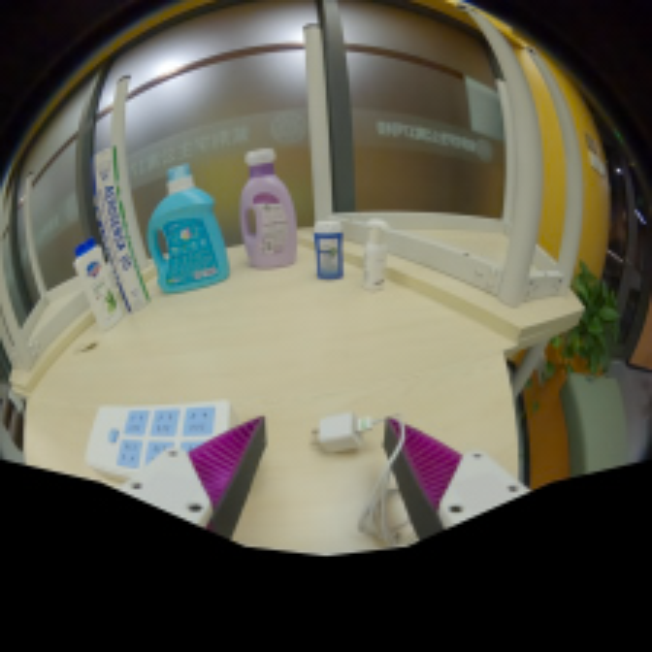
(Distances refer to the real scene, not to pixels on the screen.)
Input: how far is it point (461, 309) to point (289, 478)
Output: It's about 14.3 inches.
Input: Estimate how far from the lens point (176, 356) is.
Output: The depth is 13.3 inches.
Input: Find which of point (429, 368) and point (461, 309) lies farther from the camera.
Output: Farther: point (461, 309)
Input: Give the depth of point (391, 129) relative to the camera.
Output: About 26.5 inches.
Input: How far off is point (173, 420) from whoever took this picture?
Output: Around 8.4 inches.
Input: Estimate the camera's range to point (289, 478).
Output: Roughly 7.8 inches from the viewpoint.
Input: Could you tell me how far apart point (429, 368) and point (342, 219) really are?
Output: roughly 18.7 inches
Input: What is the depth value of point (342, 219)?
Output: 24.8 inches from the camera.
